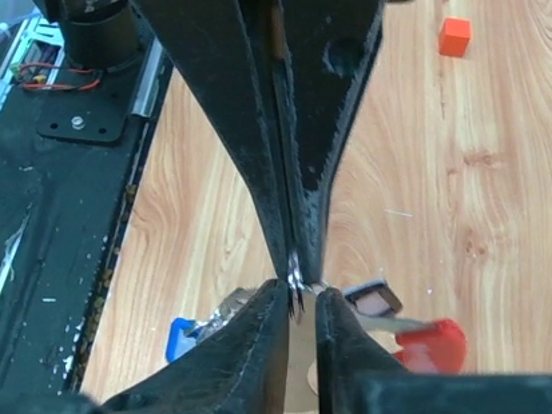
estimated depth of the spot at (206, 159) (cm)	48.9
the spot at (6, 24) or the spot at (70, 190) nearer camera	spot at (70, 190)
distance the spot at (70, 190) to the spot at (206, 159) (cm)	11.0
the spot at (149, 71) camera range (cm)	53.2
